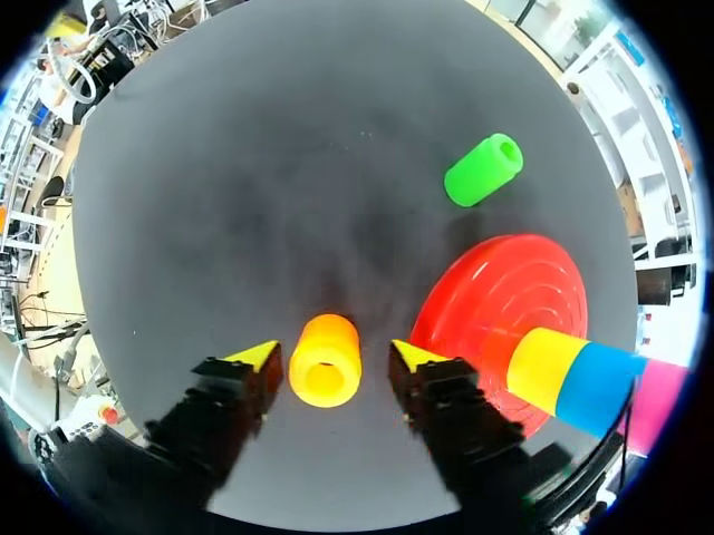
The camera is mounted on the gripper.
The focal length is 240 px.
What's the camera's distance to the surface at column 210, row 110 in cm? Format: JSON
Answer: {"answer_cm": 14.1}
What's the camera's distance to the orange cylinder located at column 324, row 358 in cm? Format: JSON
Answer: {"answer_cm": 7.6}
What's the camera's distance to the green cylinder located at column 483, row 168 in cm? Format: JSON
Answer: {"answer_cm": 9.5}
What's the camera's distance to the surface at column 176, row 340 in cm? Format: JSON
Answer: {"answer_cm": 12.7}
